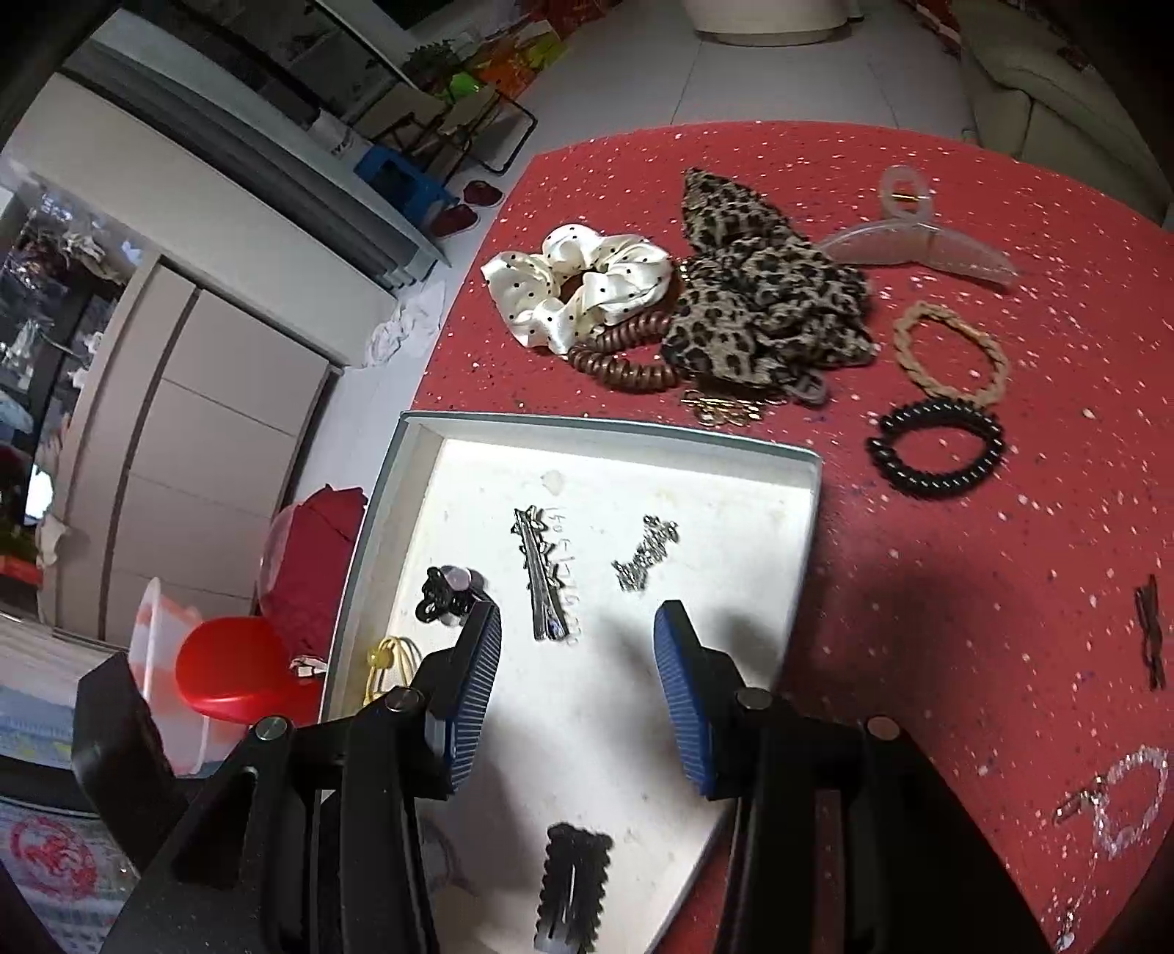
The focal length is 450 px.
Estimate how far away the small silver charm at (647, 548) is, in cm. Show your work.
Actual size ≈ 3.3 cm
Endpoints: (621, 586), (666, 521)
Size in pixels = √((666 − 621)² + (586 − 521)²) = 79 px
Depth = focal length × actual size ÷ size in pixels = 450 × 3.3 ÷ 79 = 18.8 cm
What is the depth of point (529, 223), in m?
0.290
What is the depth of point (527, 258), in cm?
21.1
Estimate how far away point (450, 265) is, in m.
1.303
